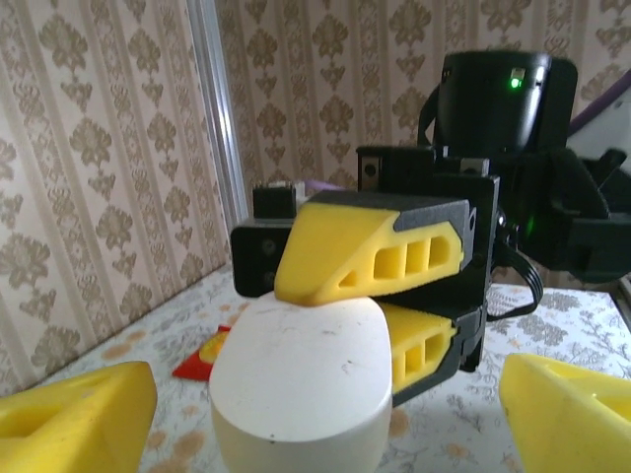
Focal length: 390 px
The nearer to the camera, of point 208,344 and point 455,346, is point 455,346.
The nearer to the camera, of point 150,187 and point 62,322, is point 62,322.
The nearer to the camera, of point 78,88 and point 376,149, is point 376,149.
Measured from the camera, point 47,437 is 63 mm away.
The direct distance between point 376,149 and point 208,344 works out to 434 mm.
